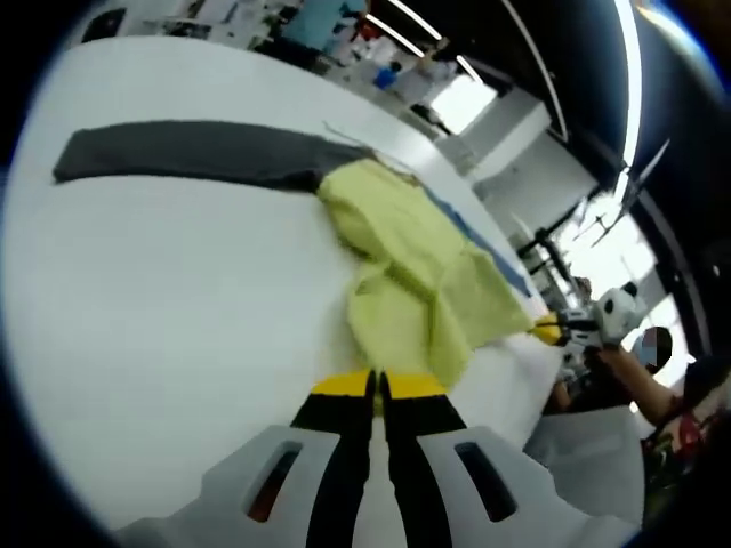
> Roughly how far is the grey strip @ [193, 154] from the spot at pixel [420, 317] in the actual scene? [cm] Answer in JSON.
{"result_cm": 26.4}
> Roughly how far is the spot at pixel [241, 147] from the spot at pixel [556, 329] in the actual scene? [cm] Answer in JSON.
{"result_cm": 46.6}
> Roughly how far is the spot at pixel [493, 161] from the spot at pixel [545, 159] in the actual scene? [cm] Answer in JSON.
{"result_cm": 124.0}
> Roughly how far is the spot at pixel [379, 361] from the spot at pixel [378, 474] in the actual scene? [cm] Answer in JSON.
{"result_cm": 7.8}
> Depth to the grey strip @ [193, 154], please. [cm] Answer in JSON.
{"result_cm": 15.9}
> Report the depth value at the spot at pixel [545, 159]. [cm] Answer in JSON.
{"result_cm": 347.4}
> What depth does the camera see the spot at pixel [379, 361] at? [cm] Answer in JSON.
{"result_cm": 15.0}
